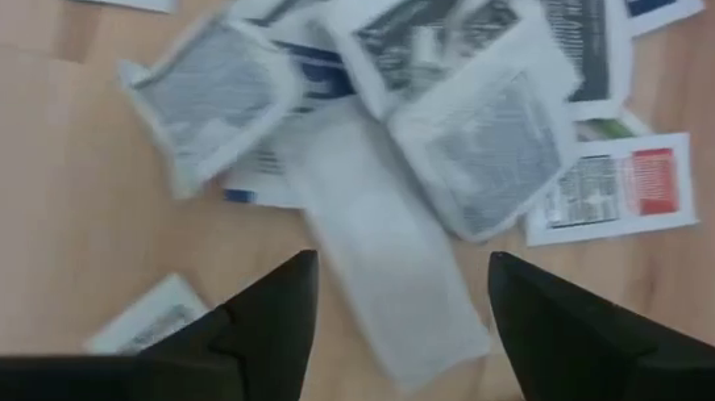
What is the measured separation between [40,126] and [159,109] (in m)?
0.034

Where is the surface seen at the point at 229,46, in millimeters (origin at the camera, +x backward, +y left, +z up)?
(-111, 33, 40)

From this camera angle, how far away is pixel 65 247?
121 millimetres

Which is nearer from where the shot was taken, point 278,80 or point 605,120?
point 278,80

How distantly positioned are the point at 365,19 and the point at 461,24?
2.6 cm

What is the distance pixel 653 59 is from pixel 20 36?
19.6 cm

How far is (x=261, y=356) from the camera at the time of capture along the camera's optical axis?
0.219 ft

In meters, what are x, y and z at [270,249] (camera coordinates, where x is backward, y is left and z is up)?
(-0.126, 0.025, -0.014)

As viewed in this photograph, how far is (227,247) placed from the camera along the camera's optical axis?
0.125 metres

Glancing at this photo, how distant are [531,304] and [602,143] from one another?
0.260ft

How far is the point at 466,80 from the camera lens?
114 millimetres

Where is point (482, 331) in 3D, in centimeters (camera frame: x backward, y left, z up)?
(-13.3, -3.9, -4.1)

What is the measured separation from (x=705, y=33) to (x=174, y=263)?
18.9 cm

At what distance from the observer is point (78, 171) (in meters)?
0.121

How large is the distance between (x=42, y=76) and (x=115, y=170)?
33 mm

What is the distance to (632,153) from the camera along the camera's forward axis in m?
0.138

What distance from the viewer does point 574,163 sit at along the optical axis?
0.135m

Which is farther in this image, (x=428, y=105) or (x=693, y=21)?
(x=693, y=21)

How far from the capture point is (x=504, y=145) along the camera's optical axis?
0.121m

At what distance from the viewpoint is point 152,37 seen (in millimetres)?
124

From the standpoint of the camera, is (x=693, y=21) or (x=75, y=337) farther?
(x=693, y=21)
